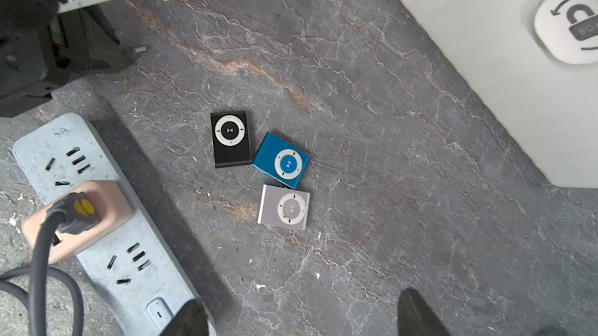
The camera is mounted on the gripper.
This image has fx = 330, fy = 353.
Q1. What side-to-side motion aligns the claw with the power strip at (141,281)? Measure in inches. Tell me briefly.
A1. For the power strip at (141,281): 4.0 in left.

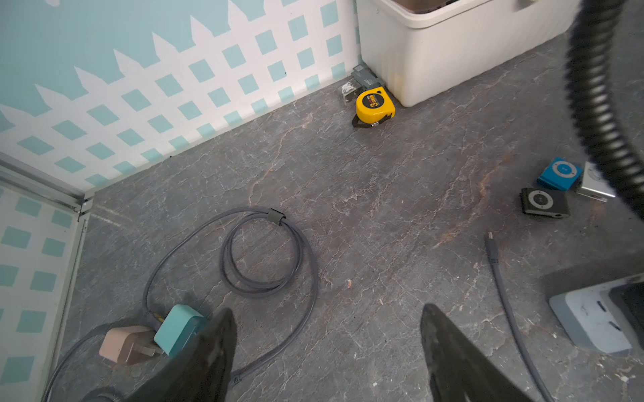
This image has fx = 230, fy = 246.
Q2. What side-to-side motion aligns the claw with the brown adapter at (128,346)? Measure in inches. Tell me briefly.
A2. For the brown adapter at (128,346): 8.4 in left.

